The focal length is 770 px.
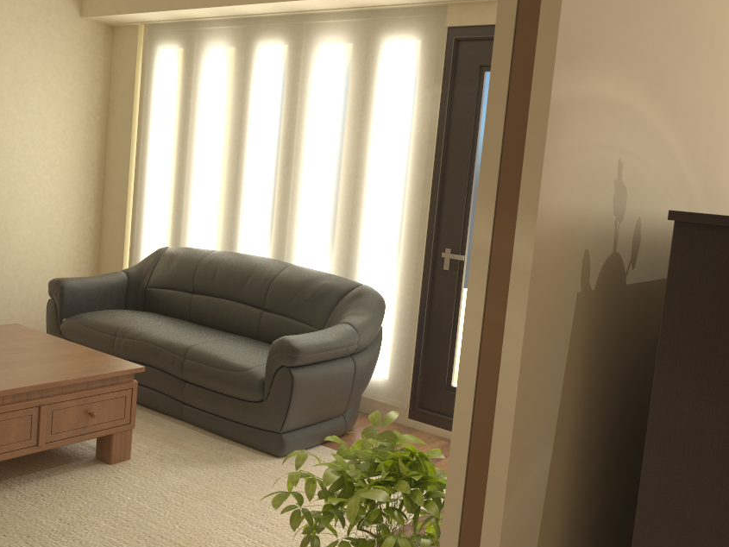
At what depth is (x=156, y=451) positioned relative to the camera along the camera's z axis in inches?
159

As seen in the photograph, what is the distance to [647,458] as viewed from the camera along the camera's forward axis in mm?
1346

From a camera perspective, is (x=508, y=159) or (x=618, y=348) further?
(x=618, y=348)

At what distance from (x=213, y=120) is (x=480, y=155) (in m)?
2.25

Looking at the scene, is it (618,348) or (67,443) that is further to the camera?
(67,443)

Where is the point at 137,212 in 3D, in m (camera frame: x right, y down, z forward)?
(-1.87, -0.50, 6.34)

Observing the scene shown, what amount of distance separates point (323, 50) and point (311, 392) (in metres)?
2.35

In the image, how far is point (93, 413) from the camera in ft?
11.9

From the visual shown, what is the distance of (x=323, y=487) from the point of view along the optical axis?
1.68 m

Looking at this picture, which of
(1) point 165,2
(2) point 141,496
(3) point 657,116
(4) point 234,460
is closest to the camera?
(3) point 657,116

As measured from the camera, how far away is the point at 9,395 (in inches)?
131

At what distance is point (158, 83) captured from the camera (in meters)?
6.12

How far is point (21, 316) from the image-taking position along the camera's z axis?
20.4 ft

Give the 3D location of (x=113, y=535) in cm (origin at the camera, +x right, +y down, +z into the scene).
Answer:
(-100, 104, 310)

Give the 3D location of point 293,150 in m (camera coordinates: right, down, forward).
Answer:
(-0.49, -0.85, 5.29)

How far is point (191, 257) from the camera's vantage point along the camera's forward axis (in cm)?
544

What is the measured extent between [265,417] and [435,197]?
1.65 m

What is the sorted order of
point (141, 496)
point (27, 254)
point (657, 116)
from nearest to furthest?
point (657, 116) < point (141, 496) < point (27, 254)

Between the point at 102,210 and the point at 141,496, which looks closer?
the point at 141,496

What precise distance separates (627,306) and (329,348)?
267 cm

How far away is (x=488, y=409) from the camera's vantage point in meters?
1.26

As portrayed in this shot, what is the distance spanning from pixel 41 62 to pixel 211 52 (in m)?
1.41

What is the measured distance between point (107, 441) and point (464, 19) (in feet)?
9.94
